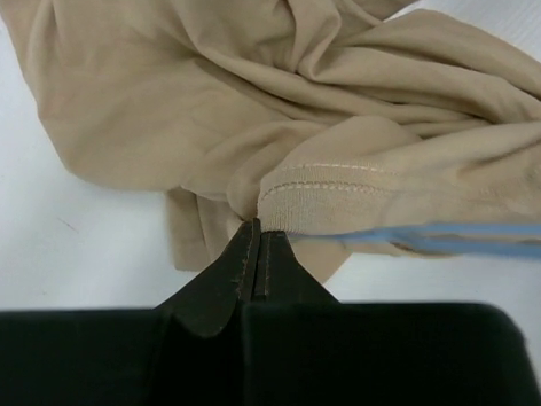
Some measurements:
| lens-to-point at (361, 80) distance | 23.2 centimetres |
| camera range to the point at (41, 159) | 31.0 centimetres |
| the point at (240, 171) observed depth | 23.3 centimetres |
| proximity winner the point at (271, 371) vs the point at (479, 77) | The point at (271, 371) |
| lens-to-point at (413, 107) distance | 25.1 centimetres |
